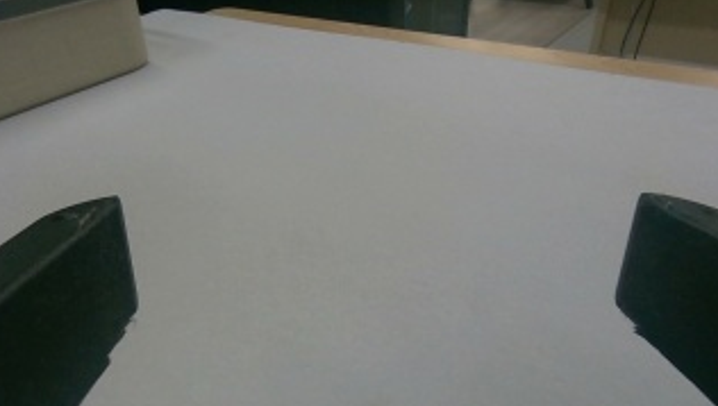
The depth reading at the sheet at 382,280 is 230 millimeters.
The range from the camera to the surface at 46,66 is 411 millimeters.
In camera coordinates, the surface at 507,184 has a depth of 290 millimeters.
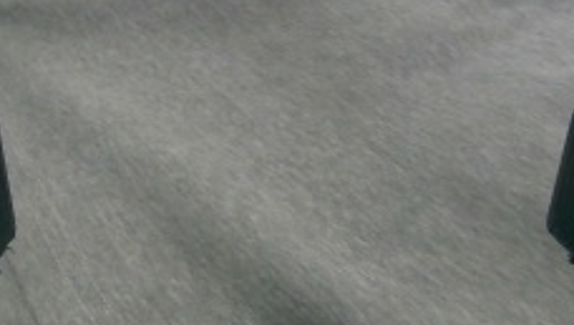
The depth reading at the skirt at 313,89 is 218 millimeters.
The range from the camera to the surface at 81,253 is 174 millimeters.
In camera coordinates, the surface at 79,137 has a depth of 204 millimeters.
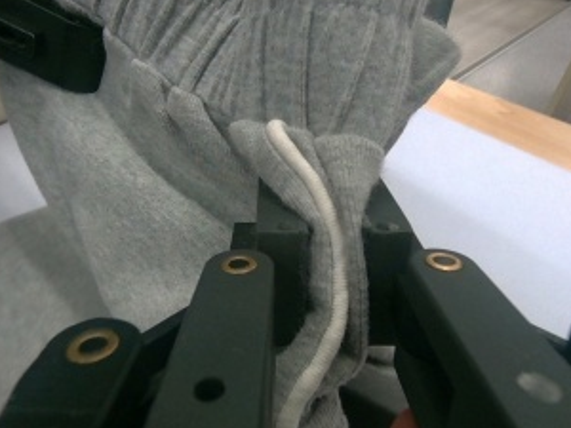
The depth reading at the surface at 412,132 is 308 millimeters.
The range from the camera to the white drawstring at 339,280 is 85 millimeters.
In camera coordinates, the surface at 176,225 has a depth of 124 millimeters.
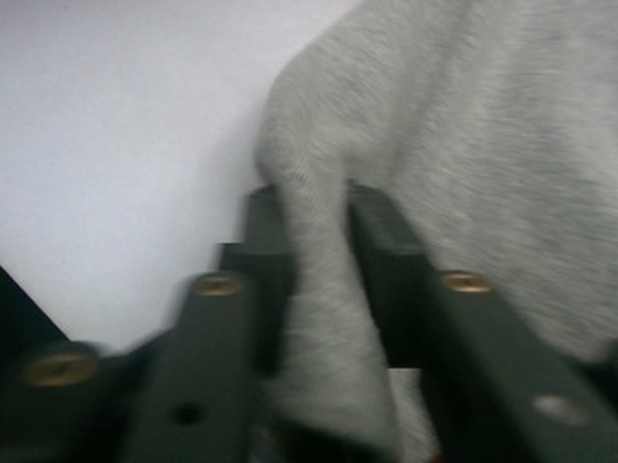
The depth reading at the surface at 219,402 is 50 millimeters.
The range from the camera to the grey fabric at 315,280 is 84 millimeters.
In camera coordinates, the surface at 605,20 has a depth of 169 millimeters.
